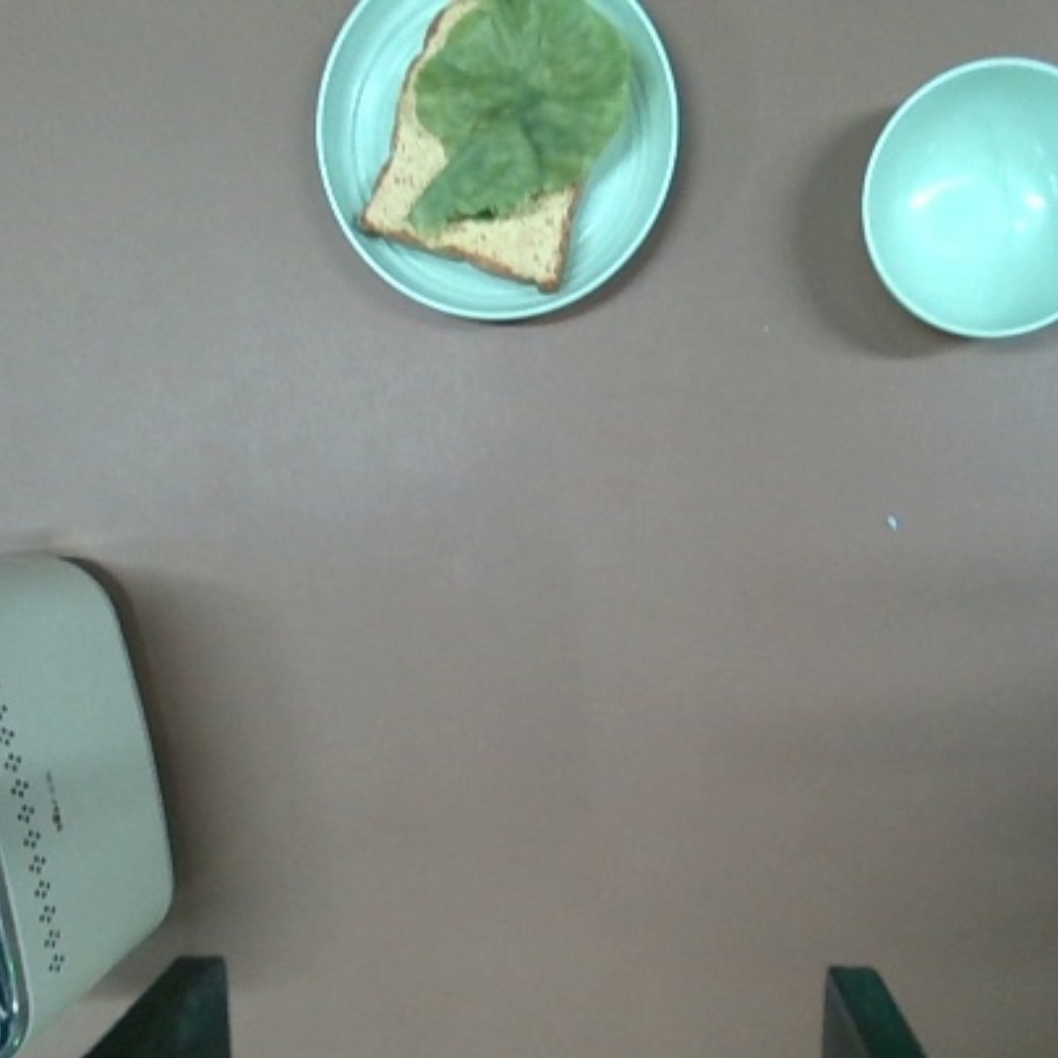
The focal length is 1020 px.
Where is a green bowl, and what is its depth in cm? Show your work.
Pixel: (996, 189)
Edges: (997, 58), (997, 335)
Span in the image = 335 - 58 = 277 px
True span ≈ 13.6 cm
Depth = focal length × true span / span in the image = 1020 × 13.6 / 277 = 50.1 cm
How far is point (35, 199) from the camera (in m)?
0.590
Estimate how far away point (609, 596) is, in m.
0.606
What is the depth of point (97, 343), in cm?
60.1
